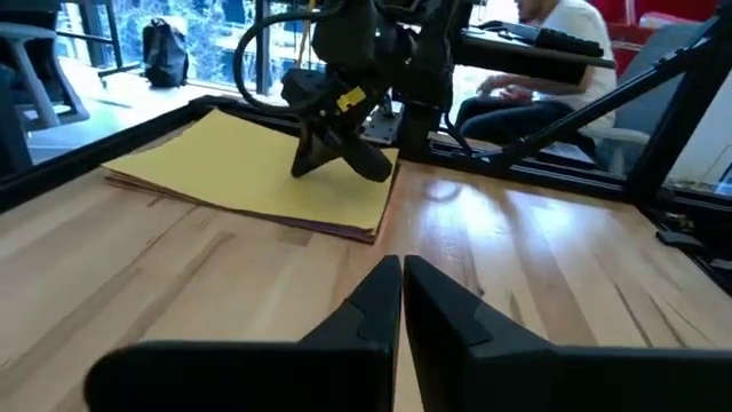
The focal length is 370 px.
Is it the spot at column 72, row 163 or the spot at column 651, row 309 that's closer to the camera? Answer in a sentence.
I'd say the spot at column 651, row 309.
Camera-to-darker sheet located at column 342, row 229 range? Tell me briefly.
Estimated at 392 mm.
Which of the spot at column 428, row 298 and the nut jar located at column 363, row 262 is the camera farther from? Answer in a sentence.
The camera can't see the nut jar from here.
